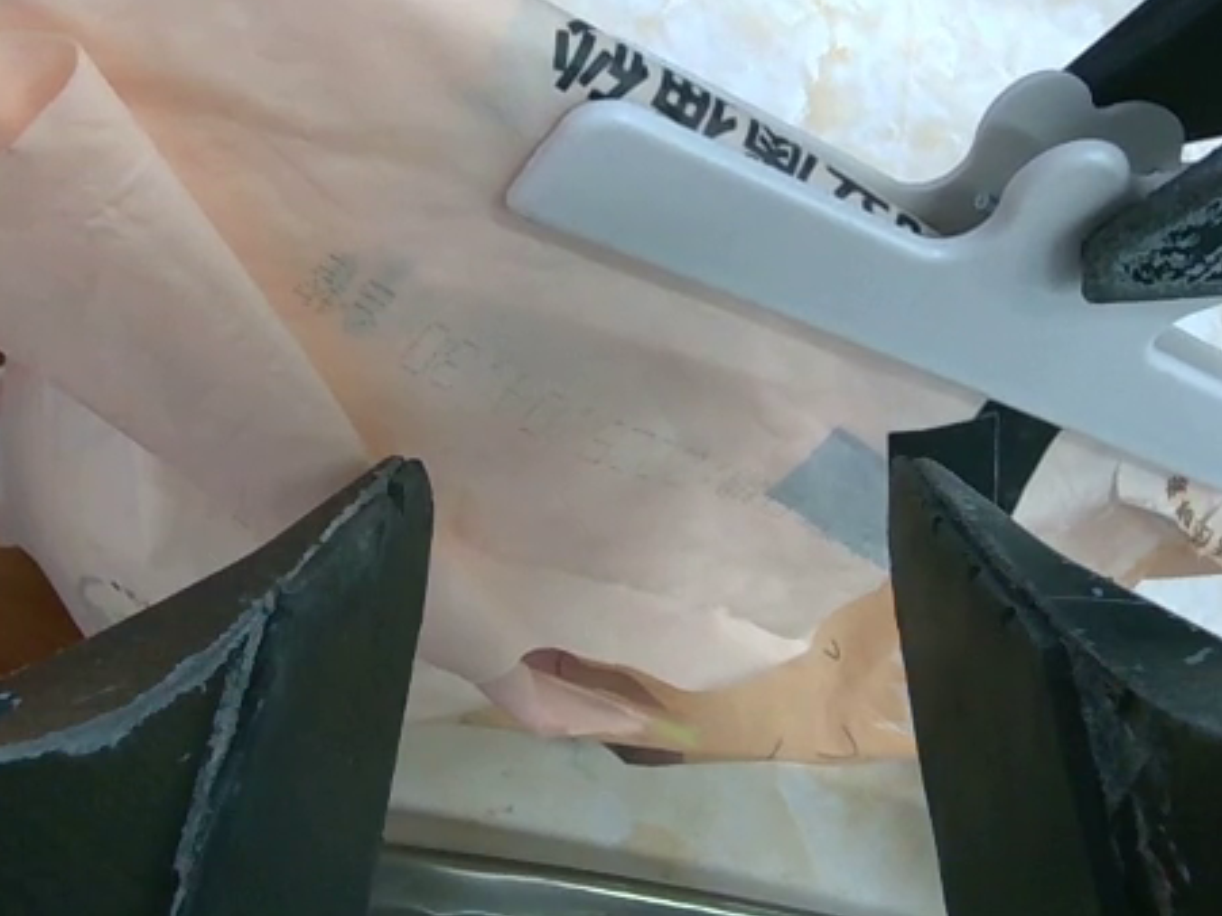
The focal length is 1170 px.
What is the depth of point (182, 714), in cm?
7.5
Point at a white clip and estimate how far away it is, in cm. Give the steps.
Location: (960, 302)
Edges: (896, 358), (998, 99)
Span in pixels = sqrt((998 - 896)^2 + (358 - 99)^2) = 278 px
Real span ≈ 3.8 cm
Distance from the camera = focal length * real span / span in pixels = 1170 * 3.8 / 278 = 16.0 cm
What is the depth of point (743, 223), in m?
0.14
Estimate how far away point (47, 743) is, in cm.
6.2
